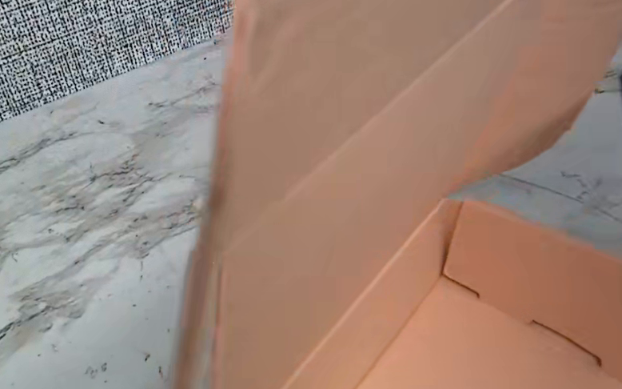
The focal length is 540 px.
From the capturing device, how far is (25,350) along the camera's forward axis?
0.23 m

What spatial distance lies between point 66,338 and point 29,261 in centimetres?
6.3

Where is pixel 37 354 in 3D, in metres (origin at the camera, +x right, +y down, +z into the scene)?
(-0.128, 0.070, 0.233)

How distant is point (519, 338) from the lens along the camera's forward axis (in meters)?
0.23

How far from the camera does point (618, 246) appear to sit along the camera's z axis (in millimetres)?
275

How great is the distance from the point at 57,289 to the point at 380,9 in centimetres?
24.8

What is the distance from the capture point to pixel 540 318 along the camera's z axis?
0.23 meters

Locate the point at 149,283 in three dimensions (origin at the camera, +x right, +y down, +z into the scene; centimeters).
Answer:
(-8.3, 4.3, 26.4)

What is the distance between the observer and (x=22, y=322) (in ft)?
0.81

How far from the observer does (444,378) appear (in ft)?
0.73

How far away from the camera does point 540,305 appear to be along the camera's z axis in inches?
9.07

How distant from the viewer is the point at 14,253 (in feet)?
0.93

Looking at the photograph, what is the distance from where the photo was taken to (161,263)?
0.898 feet

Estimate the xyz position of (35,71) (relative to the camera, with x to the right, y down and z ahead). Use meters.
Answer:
(-0.249, -0.104, 0.443)
